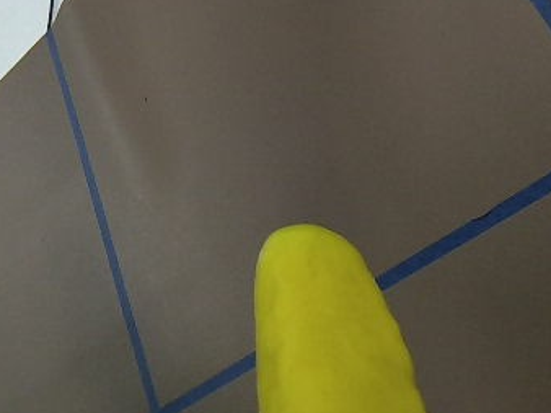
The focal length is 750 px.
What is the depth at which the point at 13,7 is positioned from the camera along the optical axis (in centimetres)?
100.0

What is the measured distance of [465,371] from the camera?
1.465 ft

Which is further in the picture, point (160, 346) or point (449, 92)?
point (160, 346)

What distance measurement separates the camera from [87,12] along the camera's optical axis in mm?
715

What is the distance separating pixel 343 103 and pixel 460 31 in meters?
0.095

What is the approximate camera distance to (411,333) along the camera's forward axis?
470 mm

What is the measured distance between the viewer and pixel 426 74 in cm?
48.5

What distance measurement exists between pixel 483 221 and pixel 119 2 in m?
0.407

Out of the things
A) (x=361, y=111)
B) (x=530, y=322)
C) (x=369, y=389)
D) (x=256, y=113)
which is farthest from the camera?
(x=256, y=113)

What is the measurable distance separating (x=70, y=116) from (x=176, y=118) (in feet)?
0.468

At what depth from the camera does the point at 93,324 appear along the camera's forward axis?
0.654 metres

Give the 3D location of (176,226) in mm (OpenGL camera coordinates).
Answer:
(-79, -15, -608)

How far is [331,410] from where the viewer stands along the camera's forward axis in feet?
0.516

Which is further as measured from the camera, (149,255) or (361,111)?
(149,255)

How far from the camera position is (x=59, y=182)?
2.328 ft

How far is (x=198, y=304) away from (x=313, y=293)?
0.401 meters

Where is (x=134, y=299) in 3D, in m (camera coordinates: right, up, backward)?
(-0.116, -0.076, -0.628)

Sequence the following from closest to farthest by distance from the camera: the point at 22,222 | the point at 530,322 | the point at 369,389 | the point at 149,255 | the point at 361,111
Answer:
1. the point at 369,389
2. the point at 530,322
3. the point at 361,111
4. the point at 149,255
5. the point at 22,222

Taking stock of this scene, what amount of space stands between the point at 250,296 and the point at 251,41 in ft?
0.642

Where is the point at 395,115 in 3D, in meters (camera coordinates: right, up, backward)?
(0.080, 0.061, -0.495)

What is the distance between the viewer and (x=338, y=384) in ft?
0.533

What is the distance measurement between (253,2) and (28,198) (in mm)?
308

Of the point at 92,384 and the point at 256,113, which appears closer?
the point at 256,113
